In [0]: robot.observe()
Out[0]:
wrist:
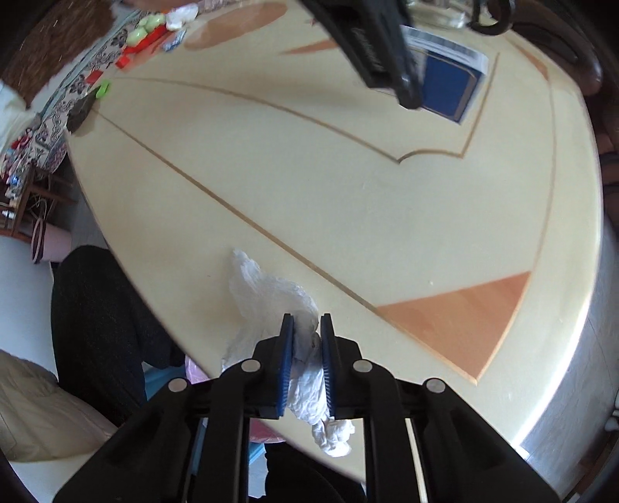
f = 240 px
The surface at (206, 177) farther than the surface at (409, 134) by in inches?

Roughly 1.0 in.

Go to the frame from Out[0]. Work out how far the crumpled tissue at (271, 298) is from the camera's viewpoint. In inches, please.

Roughly 5.5 in.

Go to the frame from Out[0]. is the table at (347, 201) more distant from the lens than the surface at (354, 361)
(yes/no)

Yes.

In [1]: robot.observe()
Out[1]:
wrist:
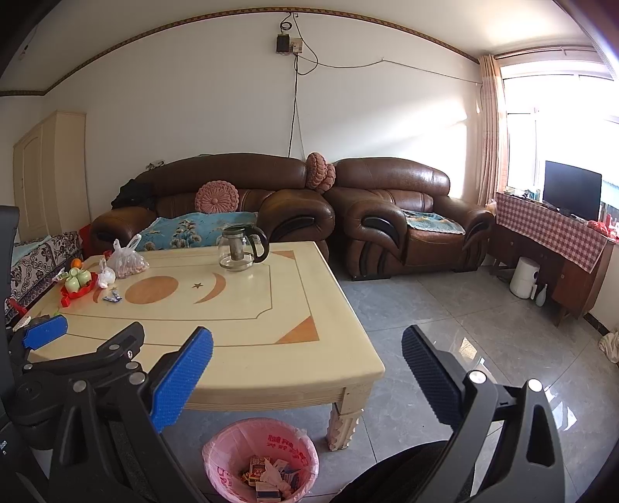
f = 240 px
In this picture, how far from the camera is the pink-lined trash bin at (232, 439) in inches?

Roughly 17.9 in.

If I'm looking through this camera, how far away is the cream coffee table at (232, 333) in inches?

Roughly 20.5 in.

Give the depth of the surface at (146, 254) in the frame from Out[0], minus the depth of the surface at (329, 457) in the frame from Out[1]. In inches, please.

-15.6 in.

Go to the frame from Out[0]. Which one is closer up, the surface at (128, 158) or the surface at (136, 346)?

The surface at (128, 158).

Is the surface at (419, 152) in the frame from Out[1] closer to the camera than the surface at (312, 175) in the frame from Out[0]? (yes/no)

No.

